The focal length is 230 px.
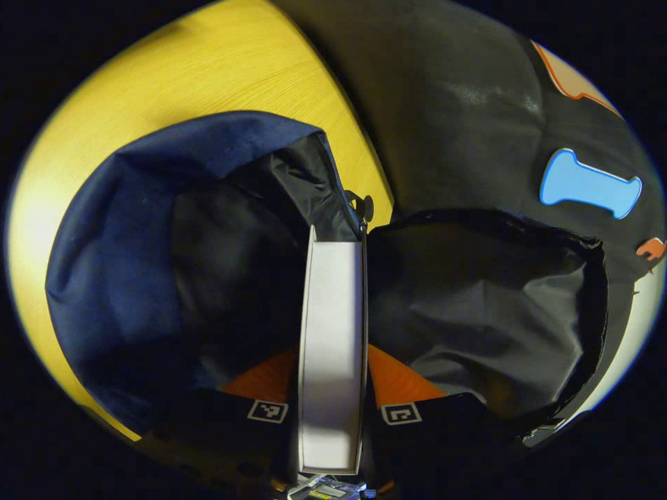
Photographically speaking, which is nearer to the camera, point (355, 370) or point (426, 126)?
point (355, 370)

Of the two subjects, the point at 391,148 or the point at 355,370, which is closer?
the point at 355,370

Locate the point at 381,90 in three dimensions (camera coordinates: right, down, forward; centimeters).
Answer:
(7.0, -27.1, 24.5)

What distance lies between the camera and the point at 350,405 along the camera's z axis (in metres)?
0.090

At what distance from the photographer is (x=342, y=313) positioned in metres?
0.125

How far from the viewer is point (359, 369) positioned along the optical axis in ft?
0.340

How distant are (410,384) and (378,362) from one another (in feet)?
0.091

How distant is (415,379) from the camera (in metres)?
0.089

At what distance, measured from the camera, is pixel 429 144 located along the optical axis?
12.14 inches

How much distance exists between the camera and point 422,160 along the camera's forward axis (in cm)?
35.1

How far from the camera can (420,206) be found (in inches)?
19.00

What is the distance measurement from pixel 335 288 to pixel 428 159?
13.31 inches

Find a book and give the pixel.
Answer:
[333, 291]

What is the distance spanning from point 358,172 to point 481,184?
230 mm

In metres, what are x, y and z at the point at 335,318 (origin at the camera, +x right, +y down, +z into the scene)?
(0.001, 0.045, 0.124)

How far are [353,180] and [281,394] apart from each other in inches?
14.20

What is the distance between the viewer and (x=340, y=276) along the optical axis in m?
0.140

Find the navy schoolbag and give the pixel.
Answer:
[121,264]

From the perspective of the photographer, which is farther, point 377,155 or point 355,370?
point 377,155
